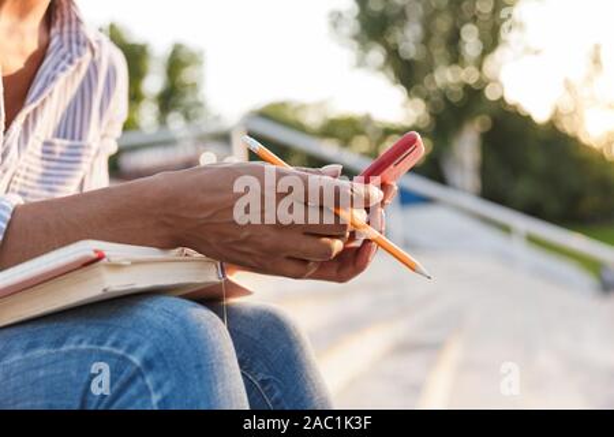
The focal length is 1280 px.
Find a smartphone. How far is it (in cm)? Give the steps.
Location: (396, 160)
Endpoints: (364, 182), (420, 141)
Span in pixels = √((420 - 364)² + (182 - 141)²) = 69 px
Real span ≈ 5.3 cm
Distance = focal length · real span / span in pixels = 1280 · 5.3 / 69 = 98.3 cm
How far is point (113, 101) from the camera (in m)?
1.138
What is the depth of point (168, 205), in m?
0.872
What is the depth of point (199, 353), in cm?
83.5
